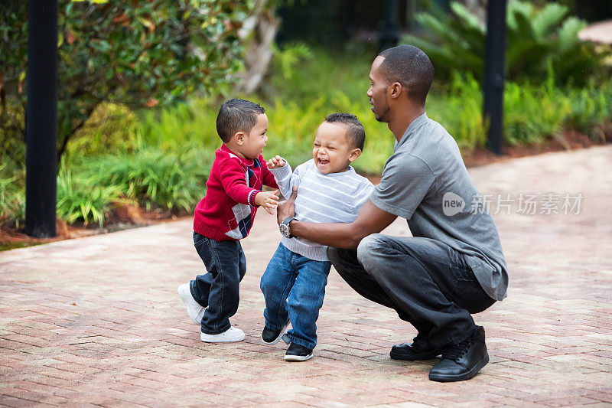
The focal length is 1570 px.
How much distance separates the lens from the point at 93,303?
31.0 feet

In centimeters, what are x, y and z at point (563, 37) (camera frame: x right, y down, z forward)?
(418, -270, 2545)

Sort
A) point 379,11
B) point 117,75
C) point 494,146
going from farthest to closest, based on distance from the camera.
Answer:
point 379,11 > point 494,146 > point 117,75

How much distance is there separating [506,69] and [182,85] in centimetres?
1132

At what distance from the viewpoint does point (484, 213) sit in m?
7.41

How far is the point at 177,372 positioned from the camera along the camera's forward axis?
7.24 meters

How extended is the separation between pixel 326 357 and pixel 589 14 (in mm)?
31156

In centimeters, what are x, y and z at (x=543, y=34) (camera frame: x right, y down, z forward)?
(404, -289, 2666)

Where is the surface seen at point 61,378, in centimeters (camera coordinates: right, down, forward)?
(-110, 79, 706)

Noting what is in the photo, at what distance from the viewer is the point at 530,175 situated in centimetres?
1818

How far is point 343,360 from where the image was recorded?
766cm

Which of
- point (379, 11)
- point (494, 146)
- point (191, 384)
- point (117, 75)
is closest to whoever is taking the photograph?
point (191, 384)

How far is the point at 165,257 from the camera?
1186 centimetres

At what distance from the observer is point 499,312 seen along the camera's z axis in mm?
9379

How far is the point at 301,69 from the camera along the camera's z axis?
2817 centimetres

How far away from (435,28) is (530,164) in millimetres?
7419

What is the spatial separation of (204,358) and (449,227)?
1.39 metres

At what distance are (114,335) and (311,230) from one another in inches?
61.1

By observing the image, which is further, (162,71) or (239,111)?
(162,71)

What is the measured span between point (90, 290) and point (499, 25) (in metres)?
10.6

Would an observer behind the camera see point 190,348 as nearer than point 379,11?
Yes

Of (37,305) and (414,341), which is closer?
(414,341)

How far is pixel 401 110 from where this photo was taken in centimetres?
743
